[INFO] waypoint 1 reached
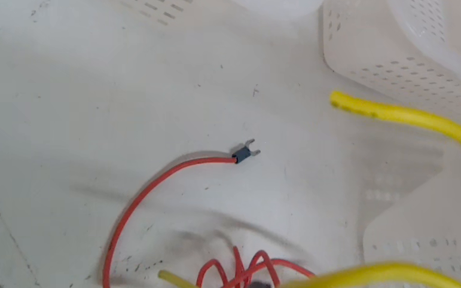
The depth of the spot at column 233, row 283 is 23 centimeters.
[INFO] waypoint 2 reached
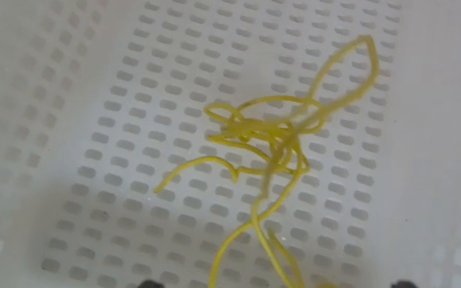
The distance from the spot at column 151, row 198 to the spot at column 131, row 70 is 7 centimeters.
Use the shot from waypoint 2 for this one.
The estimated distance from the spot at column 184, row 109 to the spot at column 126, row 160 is 4 centimeters.
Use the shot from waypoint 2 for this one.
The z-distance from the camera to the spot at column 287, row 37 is 25 centimeters.
